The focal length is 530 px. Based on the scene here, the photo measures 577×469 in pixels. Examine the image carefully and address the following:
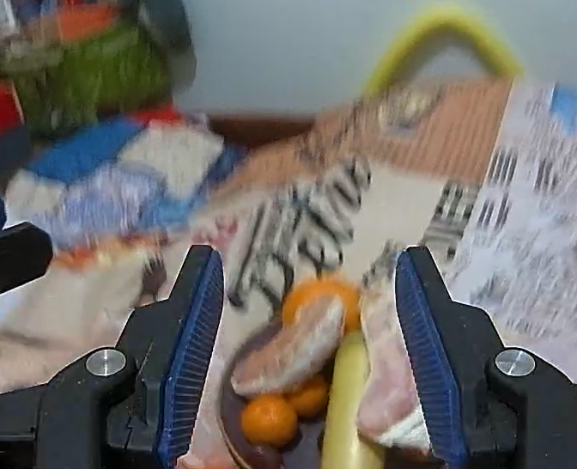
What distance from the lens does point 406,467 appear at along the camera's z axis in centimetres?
31.5

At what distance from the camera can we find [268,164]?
786mm

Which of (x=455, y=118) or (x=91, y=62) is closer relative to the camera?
(x=455, y=118)

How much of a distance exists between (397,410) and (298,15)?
4.908 feet

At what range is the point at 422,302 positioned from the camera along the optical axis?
0.101 m

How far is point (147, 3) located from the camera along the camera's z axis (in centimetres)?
159.9

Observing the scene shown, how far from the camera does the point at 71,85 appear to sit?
1508mm

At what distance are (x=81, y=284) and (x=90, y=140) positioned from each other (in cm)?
69.2

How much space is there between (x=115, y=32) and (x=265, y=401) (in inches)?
60.91

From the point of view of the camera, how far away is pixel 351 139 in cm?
72.8

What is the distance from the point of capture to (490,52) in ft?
4.512

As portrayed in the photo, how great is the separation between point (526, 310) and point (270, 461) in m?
0.237

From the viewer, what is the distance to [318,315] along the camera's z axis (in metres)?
0.357

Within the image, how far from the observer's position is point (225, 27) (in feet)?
5.522

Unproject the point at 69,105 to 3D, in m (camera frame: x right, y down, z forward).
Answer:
(-0.701, -0.387, 1.552)

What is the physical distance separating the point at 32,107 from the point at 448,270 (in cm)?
158.3

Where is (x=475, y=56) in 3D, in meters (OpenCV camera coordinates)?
(0.543, -0.501, 1.407)

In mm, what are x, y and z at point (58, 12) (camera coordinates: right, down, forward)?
(-728, -662, 1442)

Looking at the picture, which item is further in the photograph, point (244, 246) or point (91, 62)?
point (91, 62)

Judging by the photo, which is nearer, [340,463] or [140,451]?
[140,451]

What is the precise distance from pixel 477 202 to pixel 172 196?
63.8 cm

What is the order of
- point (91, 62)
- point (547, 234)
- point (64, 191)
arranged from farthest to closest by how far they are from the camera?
point (91, 62) → point (64, 191) → point (547, 234)

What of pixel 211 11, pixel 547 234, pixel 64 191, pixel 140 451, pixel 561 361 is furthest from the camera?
pixel 211 11
